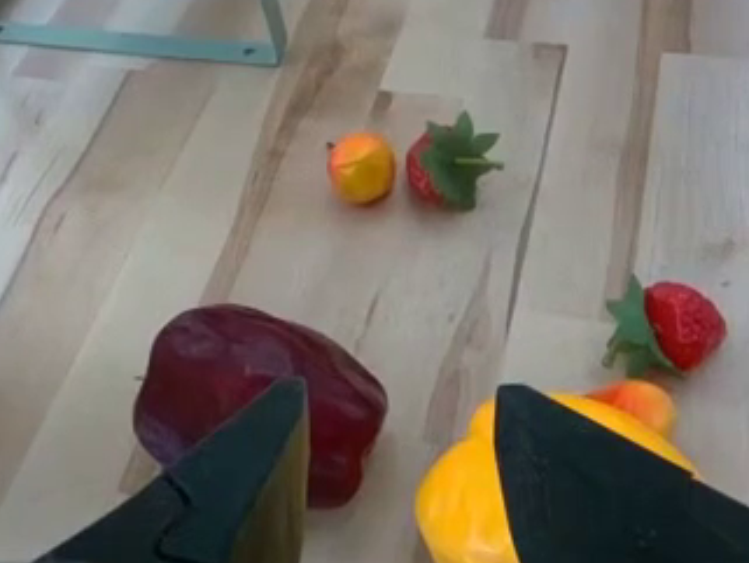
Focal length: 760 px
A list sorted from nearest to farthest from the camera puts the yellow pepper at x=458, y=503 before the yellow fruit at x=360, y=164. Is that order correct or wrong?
correct
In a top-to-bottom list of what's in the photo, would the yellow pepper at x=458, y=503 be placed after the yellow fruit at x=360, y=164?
yes
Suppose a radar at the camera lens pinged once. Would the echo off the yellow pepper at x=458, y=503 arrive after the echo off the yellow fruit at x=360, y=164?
no
